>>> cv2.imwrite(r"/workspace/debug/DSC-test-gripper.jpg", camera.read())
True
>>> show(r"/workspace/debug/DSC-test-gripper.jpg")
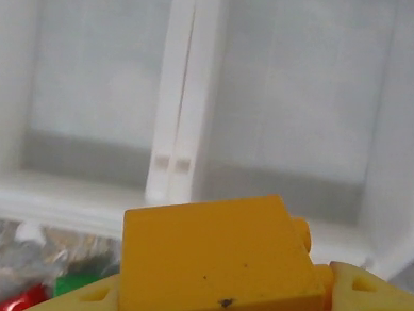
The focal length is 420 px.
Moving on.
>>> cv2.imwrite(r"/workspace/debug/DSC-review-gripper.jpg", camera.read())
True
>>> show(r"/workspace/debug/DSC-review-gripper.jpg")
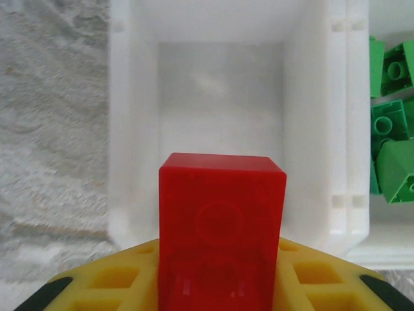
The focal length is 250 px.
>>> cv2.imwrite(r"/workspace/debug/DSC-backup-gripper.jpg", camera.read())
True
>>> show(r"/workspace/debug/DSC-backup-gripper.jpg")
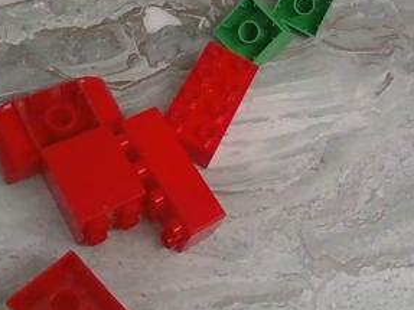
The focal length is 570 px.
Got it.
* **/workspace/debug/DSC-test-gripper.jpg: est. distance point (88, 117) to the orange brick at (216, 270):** 21.2 cm.
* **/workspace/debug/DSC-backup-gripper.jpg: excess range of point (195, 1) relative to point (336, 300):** 6.2 cm.
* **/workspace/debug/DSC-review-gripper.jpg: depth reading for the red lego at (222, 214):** 6.4 cm.
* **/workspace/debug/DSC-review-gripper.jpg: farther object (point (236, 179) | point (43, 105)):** Point (43, 105).
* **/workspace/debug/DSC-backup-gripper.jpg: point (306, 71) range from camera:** 34.7 cm.
